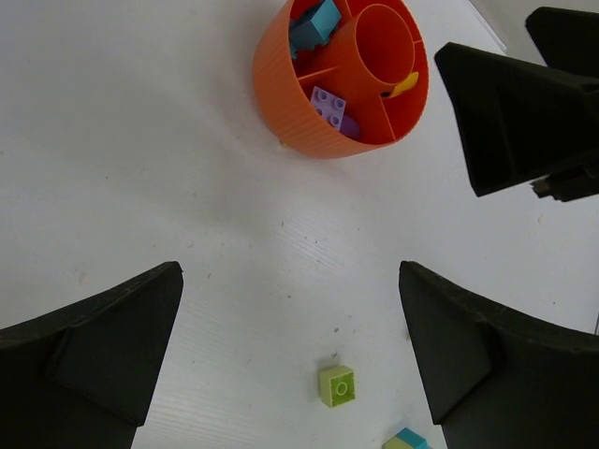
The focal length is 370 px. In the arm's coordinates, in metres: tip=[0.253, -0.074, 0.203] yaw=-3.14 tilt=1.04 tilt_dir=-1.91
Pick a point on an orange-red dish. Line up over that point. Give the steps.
Orange-red dish: at (281, 103)
Spot straight below the gripper: (183, 260)
Offset right in the image ≈ 0.062 m
Offset up in the image ≈ 0.129 m
Image right, in the arm's axes = (cos(yaw), sin(yaw)) = (cos(-3.14), sin(-3.14)) = (-1.000, -0.002)
Image up, in the arm's axes = (-sin(yaw), cos(yaw)) = (0.002, -1.000)
Move = offset right · image right + offset up · image up = 0.062 · (-1.000, -0.002) + 0.129 · (0.002, -1.000) = (-0.062, -0.129) m
Target = tip + move = (0.253, -0.074) + (-0.062, -0.129) = (0.191, -0.203) m
Length of the move = √((-0.062)² + (-0.129)²) = 0.143 m
Lined up before the move (within 0.02 m)? 0.143 ≥ 0.02, so no
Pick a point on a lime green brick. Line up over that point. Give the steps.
Lime green brick: at (337, 385)
Spot straight below the gripper: (183, 260)
Offset right in the image ≈ 0.150 m
Offset up in the image ≈ -0.129 m
Image right, in the arm's axes = (cos(yaw), sin(yaw)) = (cos(-3.14), sin(-3.14)) = (-1.000, -0.002)
Image up, in the arm's axes = (-sin(yaw), cos(yaw)) = (0.002, -1.000)
Move = offset right · image right + offset up · image up = 0.150 · (-1.000, -0.002) + (-0.129) · (0.002, -1.000) = (-0.150, 0.129) m
Target = tip + move = (0.253, -0.074) + (-0.150, 0.129) = (0.103, 0.055) m
Length of the move = √((-0.150)² + 0.129²) = 0.198 m
Lined up before the move (within 0.02 m)? 0.198 ≥ 0.02, so no
